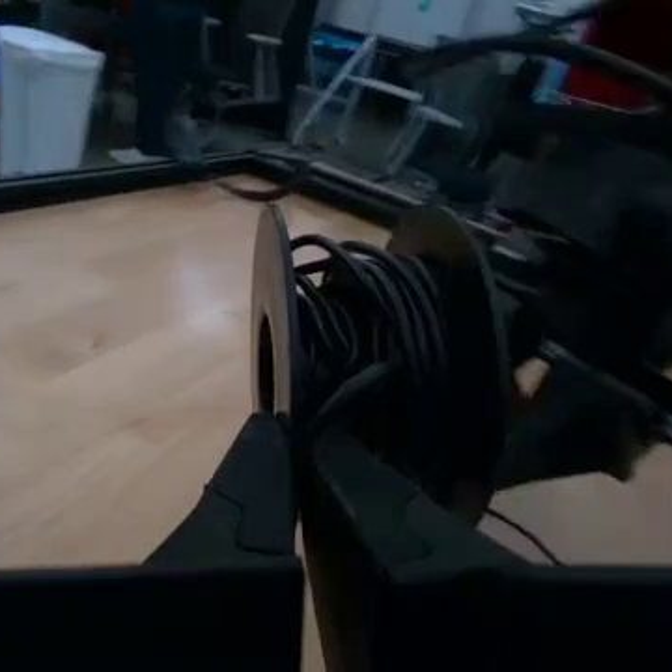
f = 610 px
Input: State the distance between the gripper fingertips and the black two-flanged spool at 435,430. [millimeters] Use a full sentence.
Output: Distance from the claw tips to the black two-flanged spool at 435,430 is estimated at 28 millimeters.
